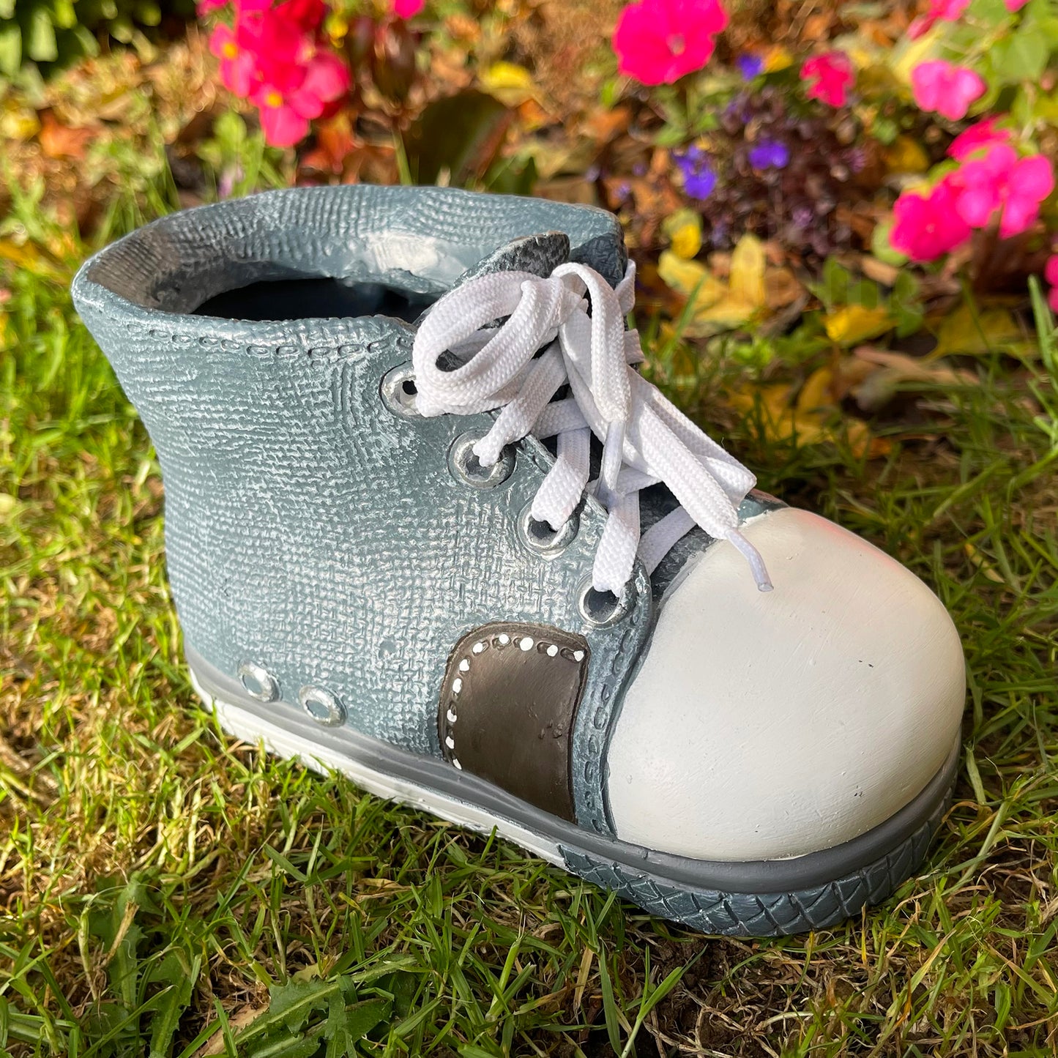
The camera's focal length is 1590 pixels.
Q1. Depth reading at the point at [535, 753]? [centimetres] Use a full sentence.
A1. The camera is separated from the point at [535, 753] by 38.3 cm.

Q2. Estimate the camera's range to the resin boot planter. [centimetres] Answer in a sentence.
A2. The distance from the camera to the resin boot planter comes out to 38.2 cm.

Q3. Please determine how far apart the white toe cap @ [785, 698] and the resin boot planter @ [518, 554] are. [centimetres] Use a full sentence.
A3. Measured point to point, the white toe cap @ [785, 698] and the resin boot planter @ [518, 554] are 7.1 cm apart.

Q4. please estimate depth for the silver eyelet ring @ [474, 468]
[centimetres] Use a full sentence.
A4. The silver eyelet ring @ [474, 468] has a depth from the camera of 38.1 cm.

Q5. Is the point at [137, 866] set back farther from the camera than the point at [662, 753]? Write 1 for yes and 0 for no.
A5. 1

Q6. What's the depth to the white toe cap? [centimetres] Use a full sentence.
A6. The distance from the camera to the white toe cap is 36.6 cm.

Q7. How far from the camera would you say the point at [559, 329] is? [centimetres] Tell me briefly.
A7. The point at [559, 329] is at a depth of 38.5 cm.

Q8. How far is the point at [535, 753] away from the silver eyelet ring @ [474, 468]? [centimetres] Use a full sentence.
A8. Going straight from the point at [535, 753] to the silver eyelet ring @ [474, 468] covers 7.0 cm.

